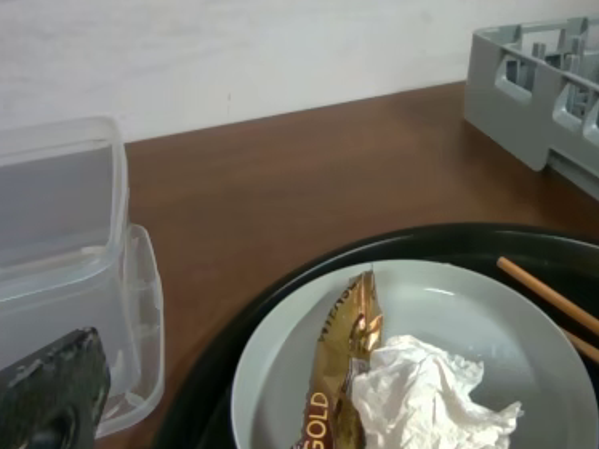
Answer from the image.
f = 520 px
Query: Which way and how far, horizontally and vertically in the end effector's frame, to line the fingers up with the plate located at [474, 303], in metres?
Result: Right by 0.072 metres and down by 0.153 metres.
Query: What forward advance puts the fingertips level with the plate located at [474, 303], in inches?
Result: 7.6 inches.
